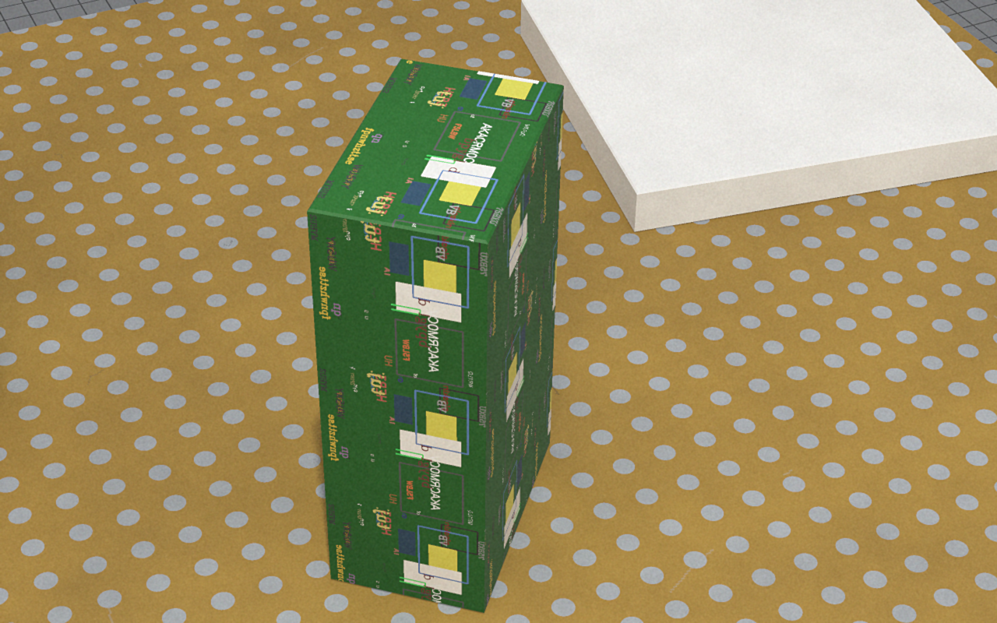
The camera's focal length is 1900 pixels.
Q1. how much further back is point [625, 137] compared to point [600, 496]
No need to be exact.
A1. 15 cm farther.

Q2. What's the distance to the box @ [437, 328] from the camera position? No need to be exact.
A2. Approximately 61 cm.

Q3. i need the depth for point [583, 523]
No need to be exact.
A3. It's 73 cm away.

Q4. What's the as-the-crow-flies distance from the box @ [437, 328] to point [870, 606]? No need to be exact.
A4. roughly 21 cm

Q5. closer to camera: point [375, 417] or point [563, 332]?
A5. It's point [375, 417].

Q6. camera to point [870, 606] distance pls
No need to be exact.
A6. Its depth is about 70 cm.

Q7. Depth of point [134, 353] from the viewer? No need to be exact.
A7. Estimated at 80 cm.

